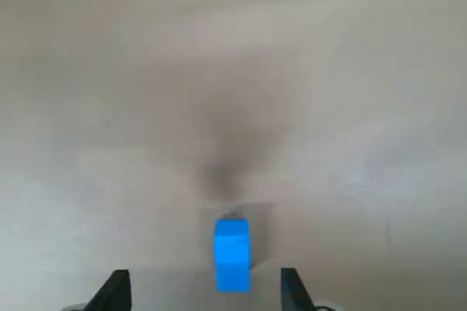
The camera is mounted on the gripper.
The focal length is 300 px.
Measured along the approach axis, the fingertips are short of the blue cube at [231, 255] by 9 mm.
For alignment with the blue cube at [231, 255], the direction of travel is right.
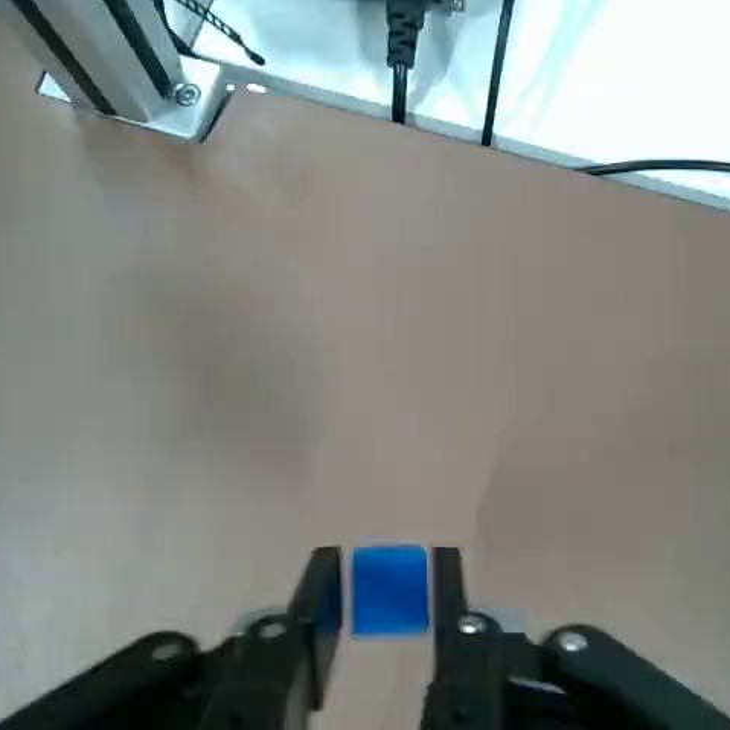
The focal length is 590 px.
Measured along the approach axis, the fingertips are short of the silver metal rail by 96 mm.
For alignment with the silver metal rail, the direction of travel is left.
